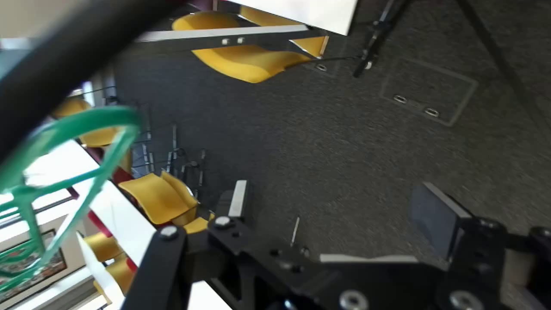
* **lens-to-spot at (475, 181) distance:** 1.40 meters.
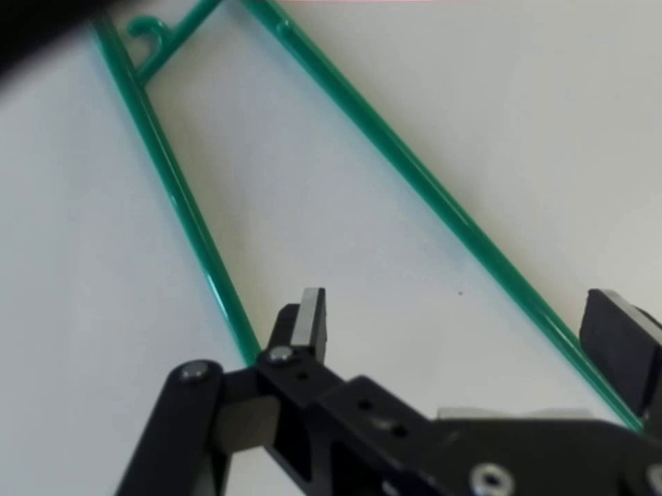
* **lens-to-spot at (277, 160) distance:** 0.19 meters.
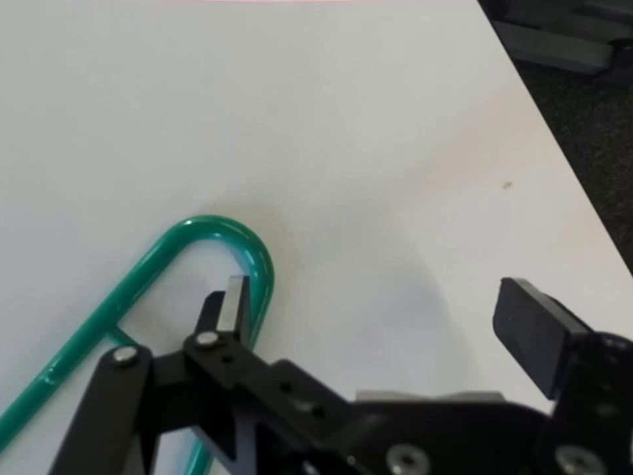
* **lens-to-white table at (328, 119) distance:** 0.17 meters.
